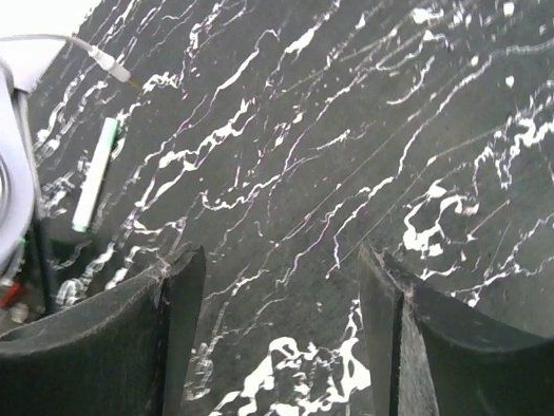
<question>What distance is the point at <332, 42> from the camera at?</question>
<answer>Maybe 13.4 inches.</answer>
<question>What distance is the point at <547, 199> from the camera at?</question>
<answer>Maybe 8.6 inches.</answer>
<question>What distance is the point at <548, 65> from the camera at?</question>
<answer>Maybe 9.3 inches.</answer>
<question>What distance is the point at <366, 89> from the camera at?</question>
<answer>Maybe 12.1 inches.</answer>
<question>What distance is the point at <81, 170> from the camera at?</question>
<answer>Maybe 20.5 inches.</answer>
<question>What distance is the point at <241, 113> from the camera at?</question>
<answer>Maybe 15.0 inches.</answer>
